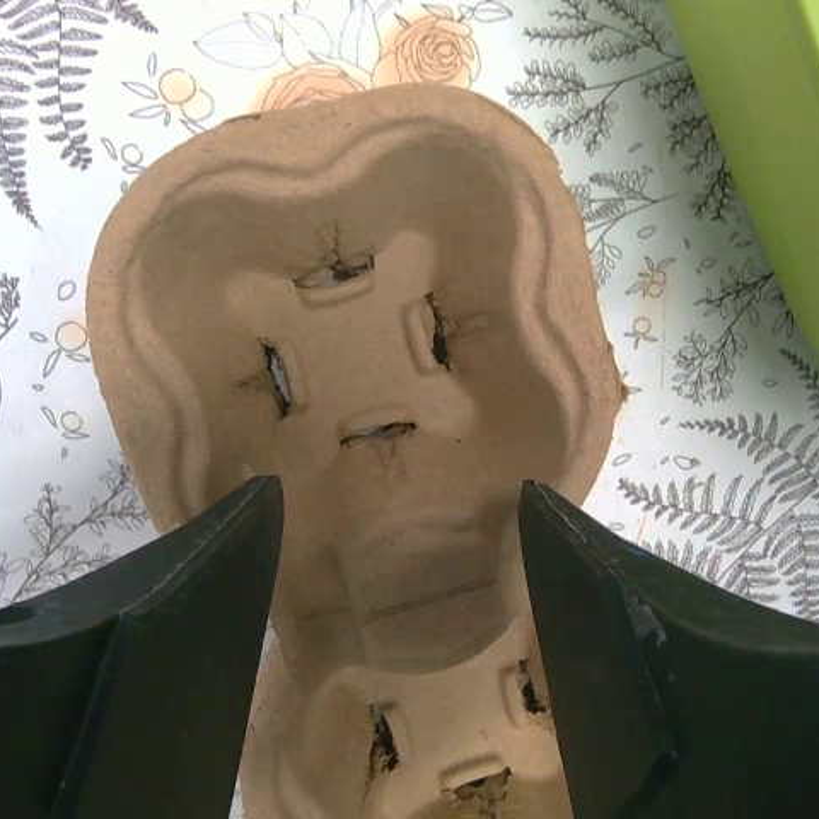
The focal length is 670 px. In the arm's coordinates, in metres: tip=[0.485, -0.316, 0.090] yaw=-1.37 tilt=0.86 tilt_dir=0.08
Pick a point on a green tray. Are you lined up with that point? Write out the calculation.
Green tray: at (778, 63)
Going straight down, the gripper lands at: (395, 490)
Gap right in the picture ≈ 0.088 m
Gap up in the picture ≈ 0.100 m
Picture right, in the arm's axes = (cos(yaw), sin(yaw)) = (cos(-1.37), sin(-1.37)) = (0.199, -0.980)
Picture up, in the arm's axes = (-sin(yaw), cos(yaw)) = (0.980, 0.199)
Move = gap right · picture right + gap up · picture up = 0.088 · (0.199, -0.980) + 0.100 · (0.980, 0.199) = (0.116, -0.066) m
Target = tip + move = (0.485, -0.316) + (0.116, -0.066) = (0.601, -0.382) m
Length of the move = √(0.116² + (-0.066)²) = 0.133 m
Lined up (within 0.02 m)? 0.133 ≥ 0.02, so no
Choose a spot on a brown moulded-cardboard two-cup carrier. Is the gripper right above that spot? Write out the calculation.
Brown moulded-cardboard two-cup carrier: at (342, 302)
Going straight down, the gripper lands at: (395, 490)
Gap right in the picture ≈ -0.012 m
Gap up in the picture ≈ 0.045 m
Picture right, in the arm's axes = (cos(yaw), sin(yaw)) = (cos(-1.37), sin(-1.37)) = (0.199, -0.980)
Picture up, in the arm's axes = (-sin(yaw), cos(yaw)) = (0.980, 0.199)
Move = gap right · picture right + gap up · picture up = -0.012 · (0.199, -0.980) + 0.045 · (0.980, 0.199) = (0.042, 0.021) m
Target = tip + move = (0.485, -0.316) + (0.042, 0.021) = (0.527, -0.295) m
Length of the move = √(0.042² + 0.021²) = 0.047 m
Lined up (within 0.02 m)? 0.047 ≥ 0.02, so no
